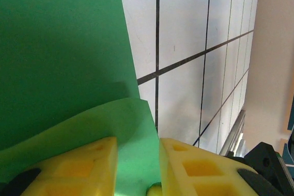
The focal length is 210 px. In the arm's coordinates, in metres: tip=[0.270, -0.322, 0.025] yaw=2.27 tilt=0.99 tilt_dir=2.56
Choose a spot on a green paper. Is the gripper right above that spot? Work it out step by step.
Green paper: pixel (46, 51)
Spot straight below the gripper: (127, 144)
Error right in the image ≈ -0.032 m
Error up in the image ≈ 0.046 m
Image right, in the arm's axes = (cos(yaw), sin(yaw)) = (cos(2.27), sin(2.27)) = (-0.644, 0.765)
Image up, in the arm's axes = (-sin(yaw), cos(yaw)) = (-0.765, -0.644)
Move = error right · image right + error up · image up = -0.032 · (-0.644, 0.765) + 0.046 · (-0.765, -0.644) = (-0.015, -0.054) m
New position = tip + move = (0.270, -0.322) + (-0.015, -0.054) = (0.255, -0.376) m
Length of the move = √((-0.015)² + (-0.054)²) = 0.056 m
Lined up (within 0.02 m)? 0.056 ≥ 0.02, so no
